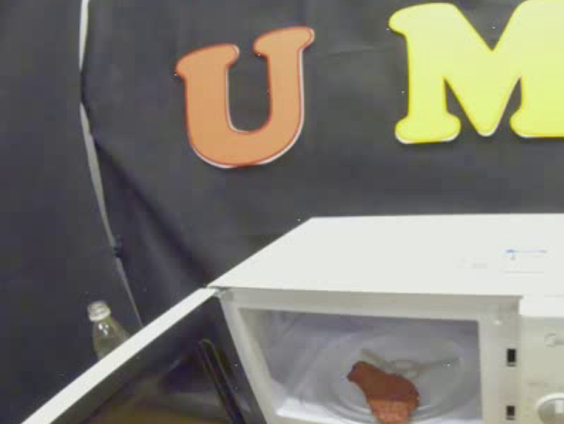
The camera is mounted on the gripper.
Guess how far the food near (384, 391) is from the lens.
0.528 meters.
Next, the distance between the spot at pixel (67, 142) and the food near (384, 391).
0.783 meters.
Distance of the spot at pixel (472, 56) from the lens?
0.752 meters.
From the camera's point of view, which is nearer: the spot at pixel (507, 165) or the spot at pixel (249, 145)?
The spot at pixel (507, 165).
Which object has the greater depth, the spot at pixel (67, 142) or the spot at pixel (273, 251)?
The spot at pixel (67, 142).
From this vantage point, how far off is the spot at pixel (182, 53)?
0.978 meters.
